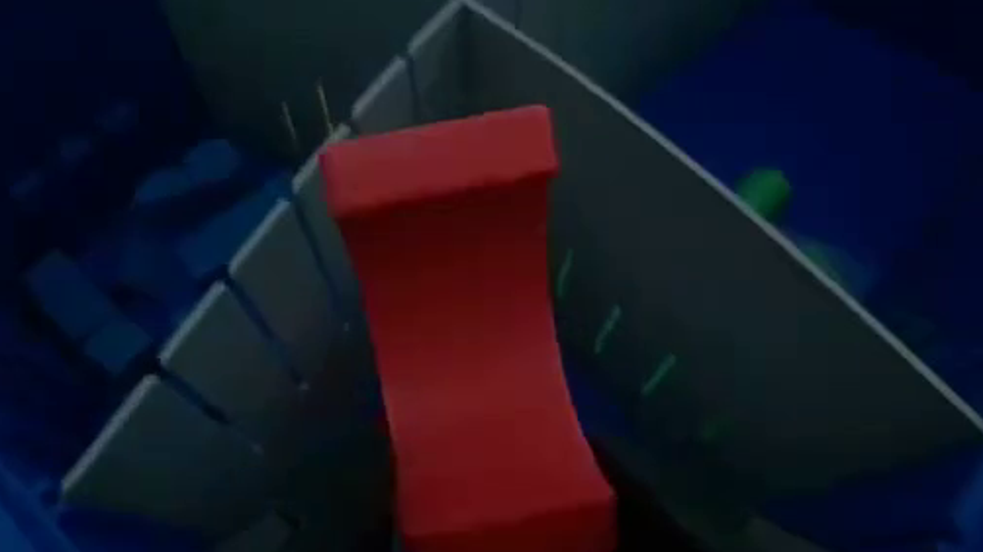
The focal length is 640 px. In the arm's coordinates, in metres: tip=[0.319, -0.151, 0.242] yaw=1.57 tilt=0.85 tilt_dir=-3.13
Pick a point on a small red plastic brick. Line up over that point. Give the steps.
Small red plastic brick: at (468, 351)
Going straight down, the gripper lands at: (486, 460)
Offset right in the image ≈ -0.004 m
Offset up in the image ≈ 0.012 m
Image right, in the arm's axes = (cos(yaw), sin(yaw)) = (cos(1.57), sin(1.57)) = (0.001, 1.000)
Image up, in the arm's axes = (-sin(yaw), cos(yaw)) = (-1.000, 0.001)
Move = offset right * image right + offset up * image up = -0.004 * (0.001, 1.000) + 0.012 * (-1.000, 0.001) = (-0.012, -0.004) m
Target = tip + move = (0.319, -0.151) + (-0.012, -0.004) = (0.307, -0.155) m
Distance to move = sqrt((-0.012)^2 + (-0.004)^2) = 0.013 m
Lined up to begin with (within 0.02 m)? 0.013 < 0.02, so yes
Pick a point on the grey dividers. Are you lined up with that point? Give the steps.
Grey dividers: at (265, 329)
Going straight down, the gripper lands at: (486, 460)
Offset right in the image ≈ -0.064 m
Offset up in the image ≈ 0.071 m
Image right, in the arm's axes = (cos(yaw), sin(yaw)) = (cos(1.57), sin(1.57)) = (0.001, 1.000)
Image up, in the arm's axes = (-sin(yaw), cos(yaw)) = (-1.000, 0.001)
Move = offset right * image right + offset up * image up = -0.064 * (0.001, 1.000) + 0.071 * (-1.000, 0.001) = (-0.071, -0.064) m
Target = tip + move = (0.319, -0.151) + (-0.071, -0.064) = (0.248, -0.215) m
Distance to move = sqrt((-0.071)^2 + (-0.064)^2) = 0.096 m
Lined up (within 0.02 m)? 0.096 >= 0.02, so no
